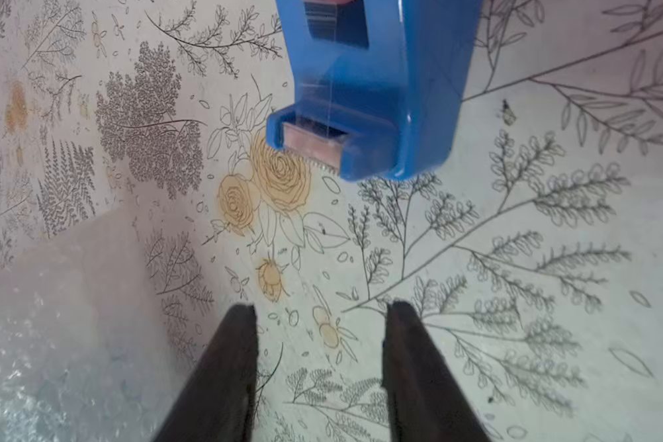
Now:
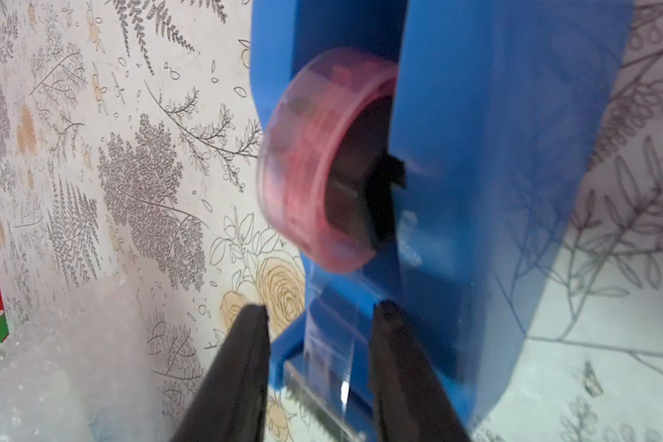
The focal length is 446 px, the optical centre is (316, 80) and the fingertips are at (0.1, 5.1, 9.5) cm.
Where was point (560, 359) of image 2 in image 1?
[486, 107]
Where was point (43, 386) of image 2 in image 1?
[60, 277]
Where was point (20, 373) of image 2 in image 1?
[38, 263]
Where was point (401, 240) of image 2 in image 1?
out of view
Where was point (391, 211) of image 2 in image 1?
out of view
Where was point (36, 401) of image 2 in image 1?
[56, 289]
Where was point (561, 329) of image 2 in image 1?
[485, 82]
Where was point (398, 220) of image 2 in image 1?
out of view
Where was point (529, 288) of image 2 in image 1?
[461, 61]
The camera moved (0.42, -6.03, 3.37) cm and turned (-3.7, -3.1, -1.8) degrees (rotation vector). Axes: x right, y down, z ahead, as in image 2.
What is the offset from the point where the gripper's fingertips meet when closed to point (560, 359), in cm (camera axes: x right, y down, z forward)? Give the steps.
Match in image 1: (486, 107)
Lens distortion: small
With the camera's turn undone = (486, 107) rotated by (3.7, 3.1, 1.8) degrees = (513, 84)
Disparity in y = 84 − 359 = -275 px
Pixels from centre = 84 − 80 = 4 px
Depth = (focal length × move down − pixels from centre × move ahead) ÷ disparity = (446 × (-6.03) − 4 × 3.37) ÷ (-275) = (-2689.38 − 13.48) ÷ (-275) = -2702.86 ÷ (-275) = 9.8 cm
Right of the camera ≈ 5.4 cm
Down from the camera ≈ 5.8 cm
From the fingertips = (right, down, depth) − fingertips = (5.4, 5.8, 9.8) − (0.1, 5.1, 9.5) = (5.3, 0.7, 0.3) cm
Is that point where the fingertips would close? no
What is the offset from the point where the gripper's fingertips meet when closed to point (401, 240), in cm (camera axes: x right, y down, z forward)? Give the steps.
Match in image 1: out of view, so can't triangulate
Depth by eye ≈ 7.8 cm
Right of the camera ≈ 1.5 cm
Down from the camera ≈ 2.6 cm
From the fingertips = (right, down, depth) − fingertips = (1.5, 2.6, 7.8) − (0.1, 5.1, 9.5) = (1.4, -2.5, -1.7) cm
Is that point where the fingertips would close? no
